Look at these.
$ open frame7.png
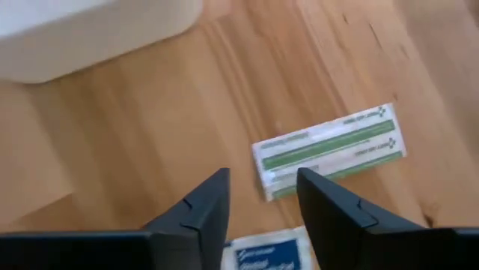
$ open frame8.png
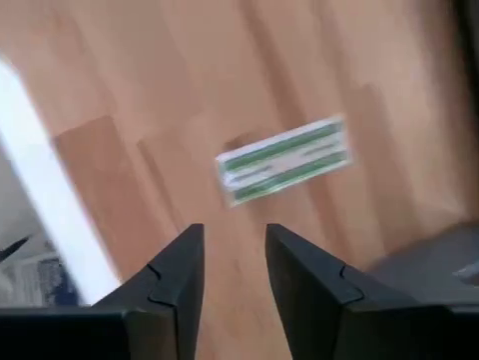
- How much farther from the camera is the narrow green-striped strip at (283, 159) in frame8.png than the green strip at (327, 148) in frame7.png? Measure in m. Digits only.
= 0.075
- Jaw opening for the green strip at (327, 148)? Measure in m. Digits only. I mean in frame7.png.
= 0.033
